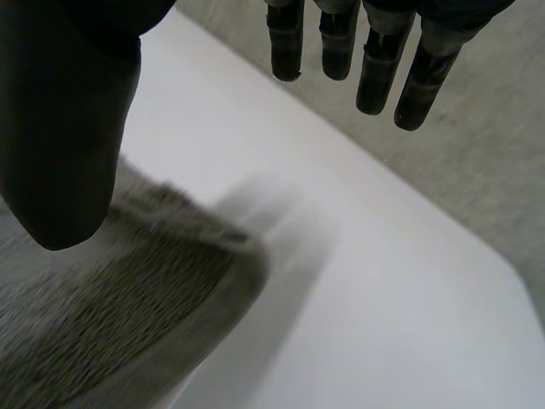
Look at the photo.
**Question:** From the camera, how far is the surface at (403, 198)?
[a] 50 cm
[b] 28 cm
**Answer:** a

**Question:** How long would a straight line from the surface at (502, 321) to the surface at (528, 149) be?
[a] 2 cm
[b] 11 cm
[c] 5 cm
[d] 25 cm
**Answer:** d

**Question:** Which is closer: the surface at (465, 119), the surface at (495, 381)?
[a] the surface at (465, 119)
[b] the surface at (495, 381)
**Answer:** b

